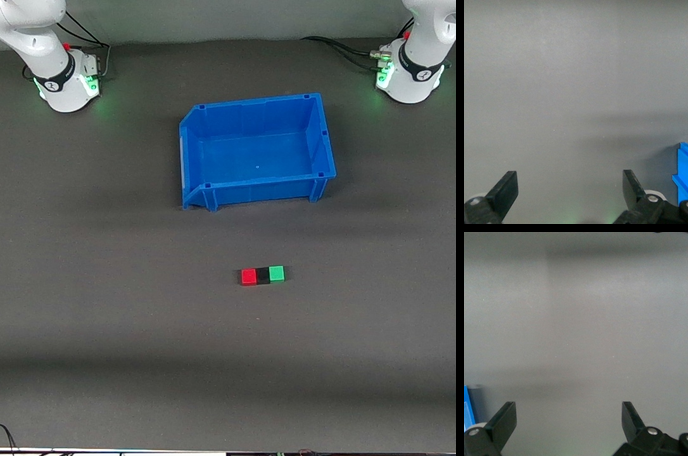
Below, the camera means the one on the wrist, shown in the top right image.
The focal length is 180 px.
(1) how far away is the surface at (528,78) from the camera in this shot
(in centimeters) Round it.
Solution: 55cm
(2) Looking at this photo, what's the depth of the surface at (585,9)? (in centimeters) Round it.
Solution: 50cm
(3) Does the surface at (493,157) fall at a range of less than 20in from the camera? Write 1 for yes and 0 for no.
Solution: 0
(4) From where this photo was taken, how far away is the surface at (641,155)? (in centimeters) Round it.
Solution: 58cm
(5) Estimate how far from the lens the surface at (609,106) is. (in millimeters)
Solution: 551mm
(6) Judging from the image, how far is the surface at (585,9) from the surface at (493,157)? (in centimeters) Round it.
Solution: 54cm
